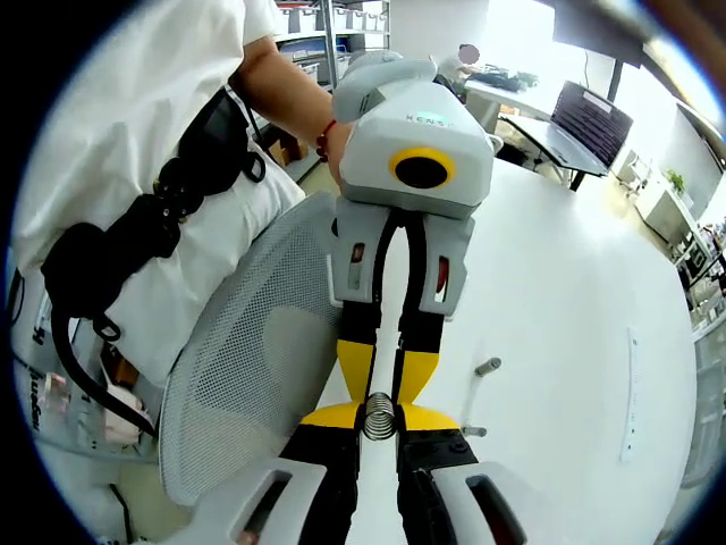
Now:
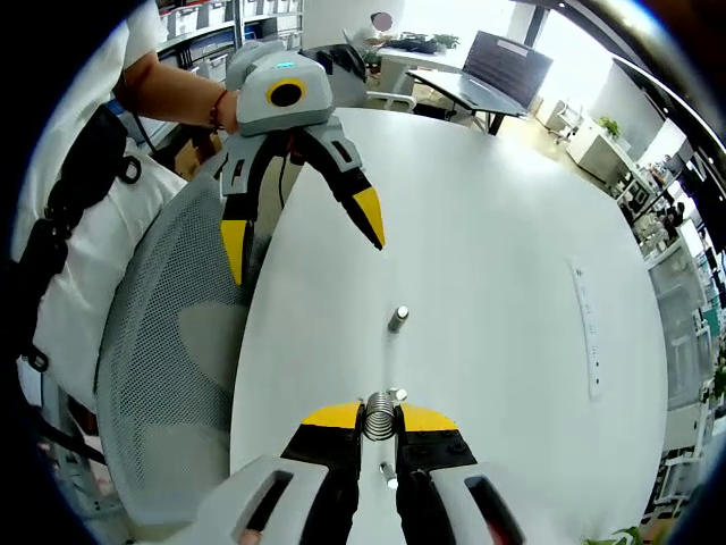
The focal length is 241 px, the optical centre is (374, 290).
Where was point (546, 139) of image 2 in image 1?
[617, 191]
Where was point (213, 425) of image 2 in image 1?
[282, 427]
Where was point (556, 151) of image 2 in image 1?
[626, 205]
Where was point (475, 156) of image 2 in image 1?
[557, 214]
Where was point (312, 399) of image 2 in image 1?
hidden
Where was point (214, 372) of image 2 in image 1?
[297, 380]
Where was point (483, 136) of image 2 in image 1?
[566, 193]
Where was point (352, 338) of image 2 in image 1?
[438, 375]
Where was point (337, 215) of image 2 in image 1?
hidden
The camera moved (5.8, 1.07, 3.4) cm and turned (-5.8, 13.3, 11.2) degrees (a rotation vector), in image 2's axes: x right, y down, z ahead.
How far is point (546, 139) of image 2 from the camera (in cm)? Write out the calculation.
Match in image 1: (617, 191)
Lens distortion: too large to triangulate
Estimated depth ~ 231.0 cm
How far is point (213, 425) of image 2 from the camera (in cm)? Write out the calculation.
Match in image 1: (282, 427)
Lens distortion: too large to triangulate
Estimated depth ~ 22.6 cm
